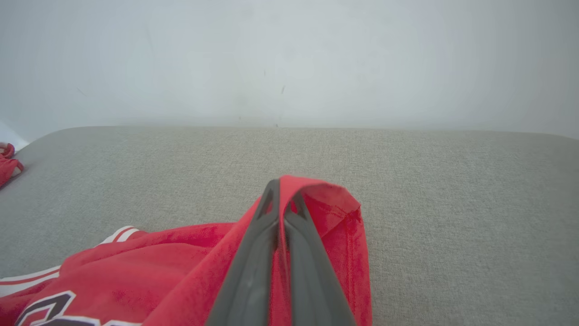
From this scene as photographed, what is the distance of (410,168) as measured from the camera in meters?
0.266

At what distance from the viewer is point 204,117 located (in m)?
0.560

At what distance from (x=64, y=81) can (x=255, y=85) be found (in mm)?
543

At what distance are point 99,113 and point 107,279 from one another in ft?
2.201

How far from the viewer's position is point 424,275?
0.174 m

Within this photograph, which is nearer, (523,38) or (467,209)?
(467,209)

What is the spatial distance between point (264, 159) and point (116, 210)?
0.194 metres

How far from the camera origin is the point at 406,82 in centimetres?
40.8

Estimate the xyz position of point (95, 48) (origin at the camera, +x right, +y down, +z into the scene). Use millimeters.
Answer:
(-449, -301, 484)

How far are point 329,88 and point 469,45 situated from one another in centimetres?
23.7

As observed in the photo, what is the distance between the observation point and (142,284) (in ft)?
0.515

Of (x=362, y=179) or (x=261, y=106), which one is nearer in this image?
(x=362, y=179)

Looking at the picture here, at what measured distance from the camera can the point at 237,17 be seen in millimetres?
393

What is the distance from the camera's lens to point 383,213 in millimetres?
220

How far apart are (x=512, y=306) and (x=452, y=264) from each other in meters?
0.045

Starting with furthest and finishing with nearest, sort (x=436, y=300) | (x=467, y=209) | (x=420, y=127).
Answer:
(x=420, y=127), (x=467, y=209), (x=436, y=300)

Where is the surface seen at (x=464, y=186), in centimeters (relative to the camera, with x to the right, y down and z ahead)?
(18.5, 0.7, 23.5)

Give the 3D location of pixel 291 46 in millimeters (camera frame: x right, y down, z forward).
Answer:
(-1, -247, 409)

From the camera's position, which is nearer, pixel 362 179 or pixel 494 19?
pixel 362 179

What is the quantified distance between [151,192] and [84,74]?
0.514 metres

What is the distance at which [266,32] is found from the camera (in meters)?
0.402

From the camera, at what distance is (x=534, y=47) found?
0.326 m

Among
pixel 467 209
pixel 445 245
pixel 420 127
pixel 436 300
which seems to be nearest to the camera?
pixel 436 300
